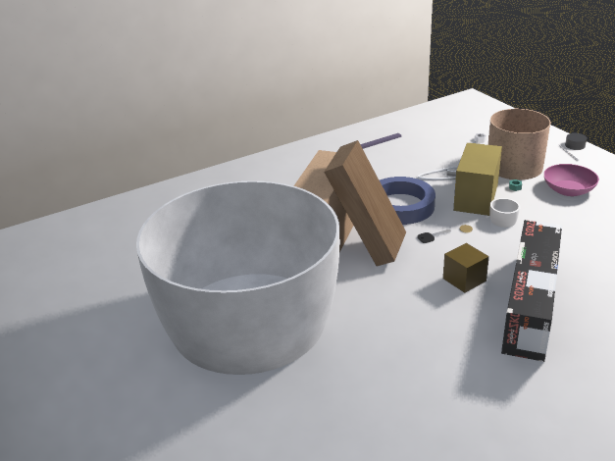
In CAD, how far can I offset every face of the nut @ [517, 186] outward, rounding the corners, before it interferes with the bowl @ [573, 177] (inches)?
1.4

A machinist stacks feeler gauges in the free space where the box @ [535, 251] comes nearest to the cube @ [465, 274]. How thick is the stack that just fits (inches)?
1.4

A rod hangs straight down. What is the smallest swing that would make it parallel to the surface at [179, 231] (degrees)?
5

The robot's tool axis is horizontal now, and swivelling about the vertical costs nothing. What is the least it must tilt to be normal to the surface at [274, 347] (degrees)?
12

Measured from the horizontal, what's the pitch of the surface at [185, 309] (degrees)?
87

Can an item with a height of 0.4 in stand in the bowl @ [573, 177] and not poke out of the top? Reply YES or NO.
YES

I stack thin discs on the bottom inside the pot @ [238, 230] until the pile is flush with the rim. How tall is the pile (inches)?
5.3

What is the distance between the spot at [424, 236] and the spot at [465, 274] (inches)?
5.5

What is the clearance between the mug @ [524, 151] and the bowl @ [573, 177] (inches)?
0.7

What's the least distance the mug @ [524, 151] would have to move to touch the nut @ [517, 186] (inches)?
0.6

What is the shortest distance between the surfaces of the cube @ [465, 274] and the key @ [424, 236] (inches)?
3.0

